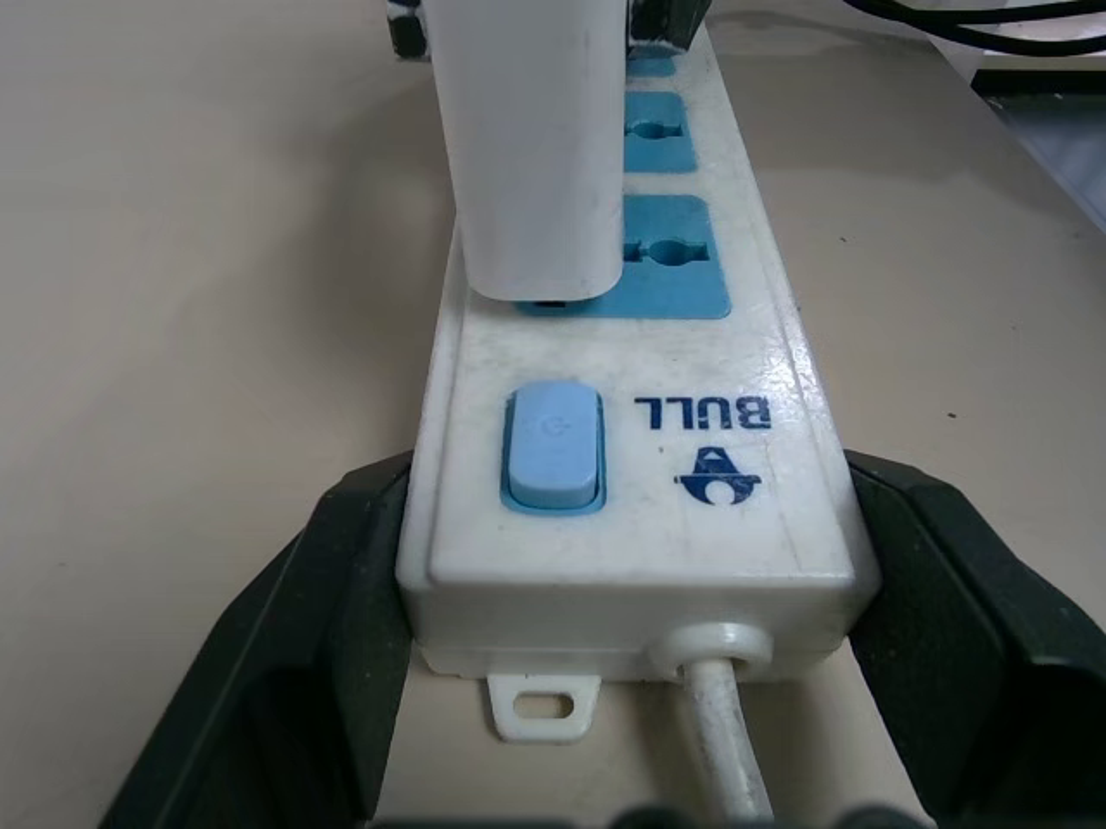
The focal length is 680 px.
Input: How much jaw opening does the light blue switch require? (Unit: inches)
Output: 0.4 inches
